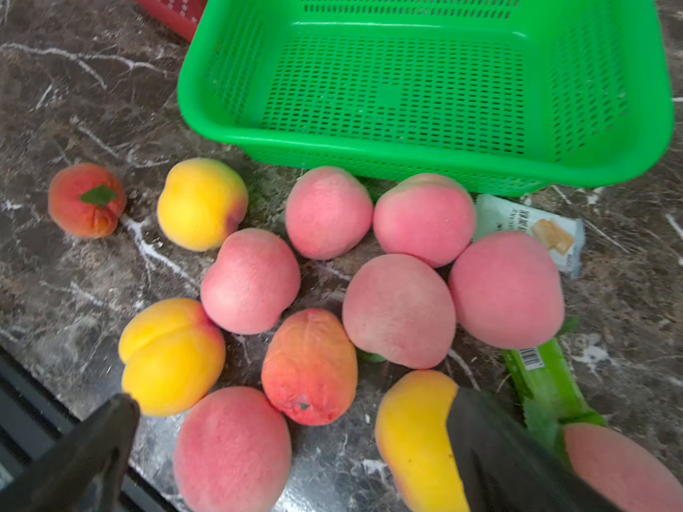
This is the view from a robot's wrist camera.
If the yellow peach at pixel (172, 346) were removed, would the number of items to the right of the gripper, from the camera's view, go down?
No

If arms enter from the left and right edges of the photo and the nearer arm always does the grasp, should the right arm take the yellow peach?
No

